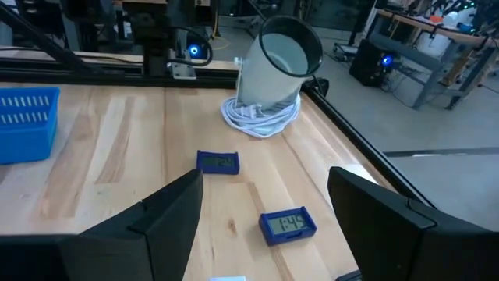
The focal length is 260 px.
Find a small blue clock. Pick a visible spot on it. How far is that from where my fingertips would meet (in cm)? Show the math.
Where the fingertips would meet: at (272, 182), depth ≈ 10.9 cm
Small blue clock: at (286, 225), depth ≈ 30.2 cm
Ahead = object depth − fingertip depth = 30.2 − 10.9 = 19.3 cm
Right of the fingertips ≈ 3.5 cm
Down from the fingertips ≈ 8.5 cm
Straight-line distance = √(ahead² + right² + down²) = √(19.3² + 3.5² + 8.5²) = 21.4 cm
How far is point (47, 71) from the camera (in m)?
0.494
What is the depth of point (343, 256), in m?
0.295
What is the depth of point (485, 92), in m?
3.902
